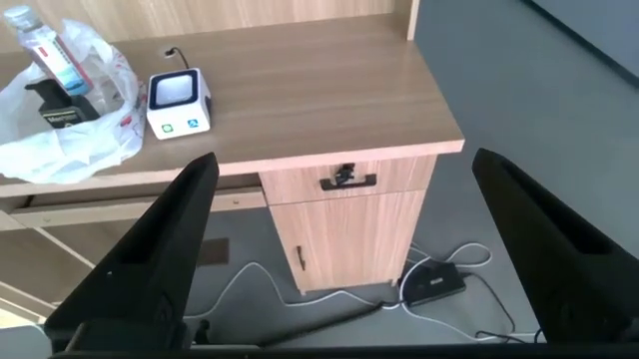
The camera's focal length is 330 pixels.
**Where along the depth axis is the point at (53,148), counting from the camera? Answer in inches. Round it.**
18 inches.

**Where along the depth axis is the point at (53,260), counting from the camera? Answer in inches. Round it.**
35 inches.

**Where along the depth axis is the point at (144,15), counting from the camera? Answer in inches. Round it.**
26 inches.

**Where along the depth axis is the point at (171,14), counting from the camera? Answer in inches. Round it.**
26 inches.

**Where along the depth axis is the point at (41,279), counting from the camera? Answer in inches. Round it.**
34 inches.

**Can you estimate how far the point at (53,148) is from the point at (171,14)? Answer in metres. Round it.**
0.38 metres.

